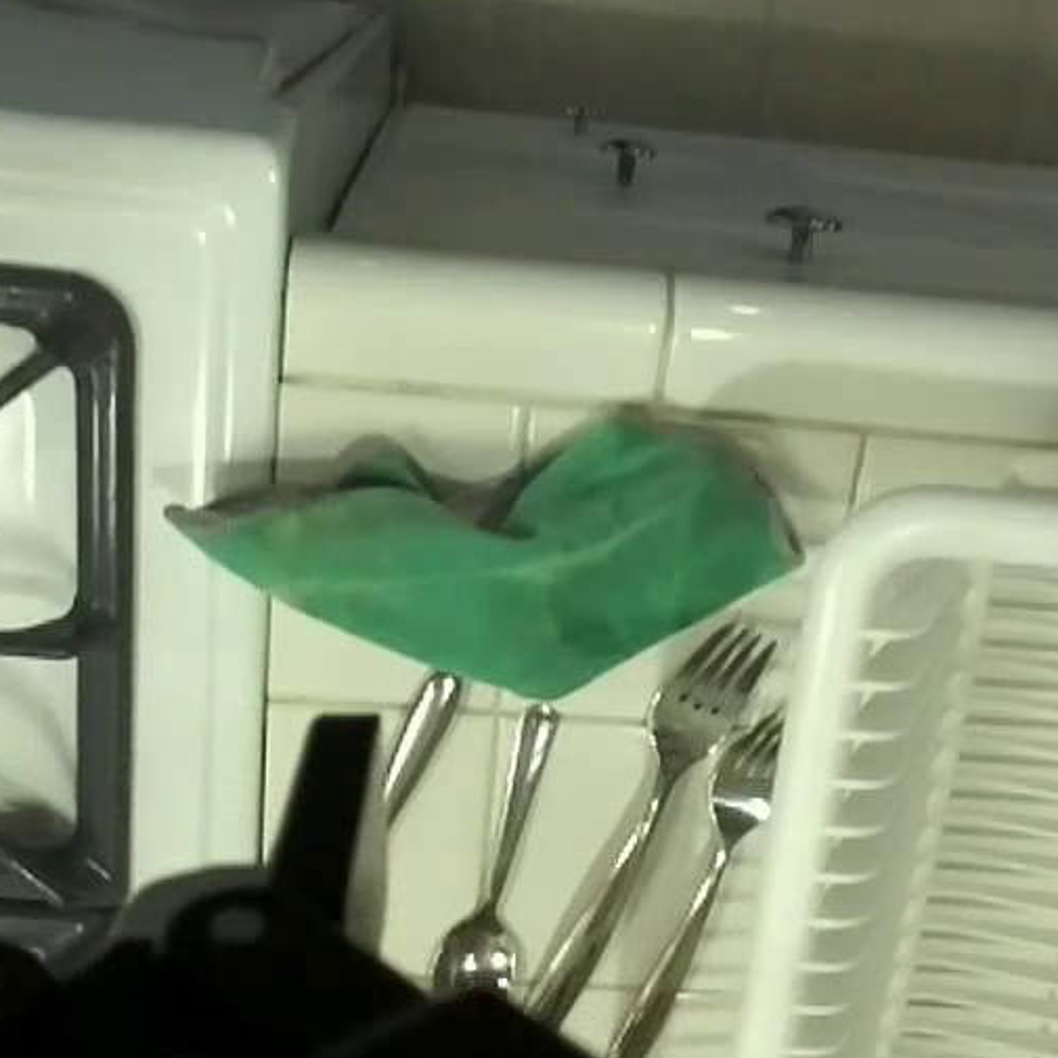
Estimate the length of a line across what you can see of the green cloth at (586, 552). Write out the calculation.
True size ≈ 16.3 cm
Edge pixels: (273, 594), (793, 526)
Apparent size = √((793 - 273)² + (594 - 526)²) = 524 px
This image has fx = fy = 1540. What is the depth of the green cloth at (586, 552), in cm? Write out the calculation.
Depth = focal length · true size / apparent size = 1540 · 16.3 / 524 = 47.9 cm
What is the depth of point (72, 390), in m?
0.504
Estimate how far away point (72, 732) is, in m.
0.566
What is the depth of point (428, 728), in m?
0.532
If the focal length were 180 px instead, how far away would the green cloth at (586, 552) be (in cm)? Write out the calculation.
Depth = focal length · true size / apparent size = 180 · 16.3 / 524 = 5.6 cm
